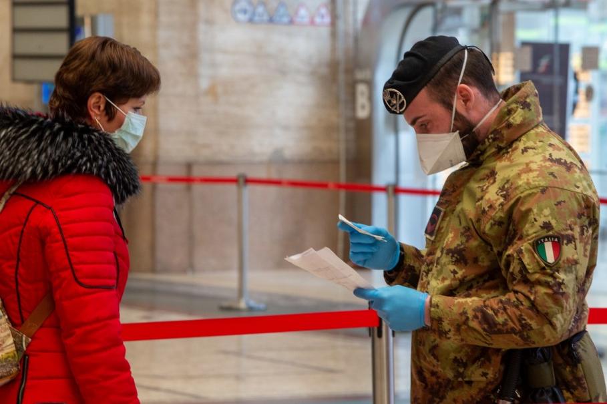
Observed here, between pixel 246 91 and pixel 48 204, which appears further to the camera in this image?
pixel 246 91

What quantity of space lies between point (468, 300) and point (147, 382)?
21.5ft

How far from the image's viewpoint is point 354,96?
62.4 feet

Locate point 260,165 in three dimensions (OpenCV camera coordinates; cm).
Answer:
(-47, -40, 1858)

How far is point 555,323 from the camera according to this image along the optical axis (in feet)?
11.7

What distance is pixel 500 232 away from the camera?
12.1 feet

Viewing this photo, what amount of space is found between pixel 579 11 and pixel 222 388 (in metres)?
8.29

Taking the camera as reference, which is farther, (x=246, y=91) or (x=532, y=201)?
(x=246, y=91)

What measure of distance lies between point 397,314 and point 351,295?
1140 cm

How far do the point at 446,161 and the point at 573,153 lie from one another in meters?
0.36

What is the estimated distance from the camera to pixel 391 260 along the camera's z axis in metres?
4.51

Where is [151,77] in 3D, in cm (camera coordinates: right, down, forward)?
(-37, -30, 404)

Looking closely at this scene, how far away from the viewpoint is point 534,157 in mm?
3721

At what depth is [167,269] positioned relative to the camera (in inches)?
715

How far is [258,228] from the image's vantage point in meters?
18.6

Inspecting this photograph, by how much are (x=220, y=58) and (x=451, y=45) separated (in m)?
14.5

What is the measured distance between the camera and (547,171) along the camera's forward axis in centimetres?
363

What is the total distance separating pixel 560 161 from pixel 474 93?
0.99ft

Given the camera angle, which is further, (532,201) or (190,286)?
(190,286)

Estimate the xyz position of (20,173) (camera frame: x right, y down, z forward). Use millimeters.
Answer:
(-621, -62, 3683)

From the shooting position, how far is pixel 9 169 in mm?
3693
